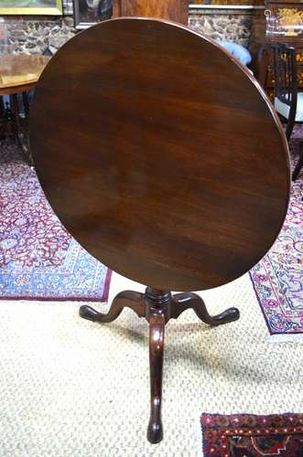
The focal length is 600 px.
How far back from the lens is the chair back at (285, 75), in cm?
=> 390.2 cm
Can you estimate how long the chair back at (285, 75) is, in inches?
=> 16.9 in
